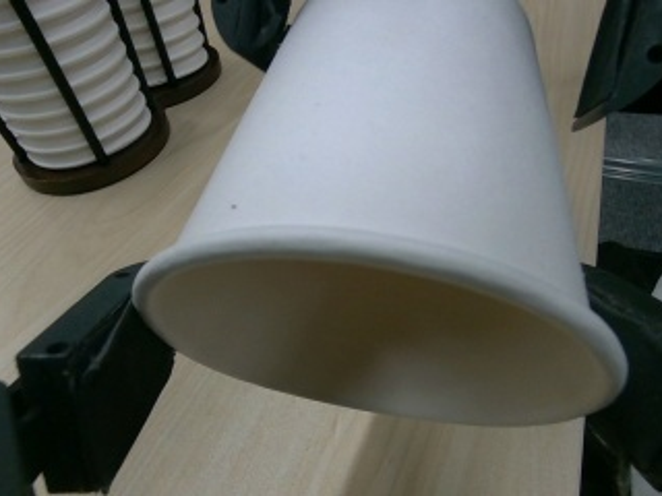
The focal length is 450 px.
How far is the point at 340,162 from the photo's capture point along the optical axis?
2.25 inches

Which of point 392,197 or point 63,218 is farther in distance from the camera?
point 63,218

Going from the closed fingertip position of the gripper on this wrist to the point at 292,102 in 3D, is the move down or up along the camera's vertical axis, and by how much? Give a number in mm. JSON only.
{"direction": "up", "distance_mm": 30}

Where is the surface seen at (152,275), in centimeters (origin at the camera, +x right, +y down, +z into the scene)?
(-2.5, 0.4, 6.2)

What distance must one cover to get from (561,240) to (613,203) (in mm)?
1042

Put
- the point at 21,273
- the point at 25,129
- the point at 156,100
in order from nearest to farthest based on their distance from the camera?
the point at 21,273 < the point at 25,129 < the point at 156,100

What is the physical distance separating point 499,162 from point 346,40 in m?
0.03

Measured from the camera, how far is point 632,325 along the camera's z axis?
71 mm

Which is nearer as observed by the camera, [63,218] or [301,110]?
[301,110]

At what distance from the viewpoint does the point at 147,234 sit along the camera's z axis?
9.75 inches

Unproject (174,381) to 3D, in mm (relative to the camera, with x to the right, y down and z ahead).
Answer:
(-65, 55, 184)

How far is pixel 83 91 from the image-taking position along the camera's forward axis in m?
0.25

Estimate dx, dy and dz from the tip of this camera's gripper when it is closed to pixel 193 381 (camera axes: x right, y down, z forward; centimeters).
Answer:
(-6.3, 4.7, 7.0)

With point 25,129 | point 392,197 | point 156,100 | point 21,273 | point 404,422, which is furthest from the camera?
point 156,100

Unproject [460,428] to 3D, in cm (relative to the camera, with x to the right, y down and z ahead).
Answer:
(4.6, 6.5, 16.2)

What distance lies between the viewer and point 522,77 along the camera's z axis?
0.08 m

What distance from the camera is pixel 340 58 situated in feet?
0.24

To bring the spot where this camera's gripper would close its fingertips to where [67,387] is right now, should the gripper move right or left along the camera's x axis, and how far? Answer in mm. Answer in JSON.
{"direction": "left", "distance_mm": 44}

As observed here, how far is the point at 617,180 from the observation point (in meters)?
0.99

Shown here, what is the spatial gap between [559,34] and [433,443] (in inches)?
13.63

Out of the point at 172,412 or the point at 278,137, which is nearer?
the point at 278,137

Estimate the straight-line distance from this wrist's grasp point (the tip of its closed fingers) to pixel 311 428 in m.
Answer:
0.08

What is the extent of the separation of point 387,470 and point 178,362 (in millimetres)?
96

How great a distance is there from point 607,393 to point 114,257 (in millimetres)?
232

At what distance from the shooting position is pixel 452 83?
0.226 ft

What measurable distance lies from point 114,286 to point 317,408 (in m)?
0.11

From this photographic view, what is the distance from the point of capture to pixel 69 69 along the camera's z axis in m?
0.24
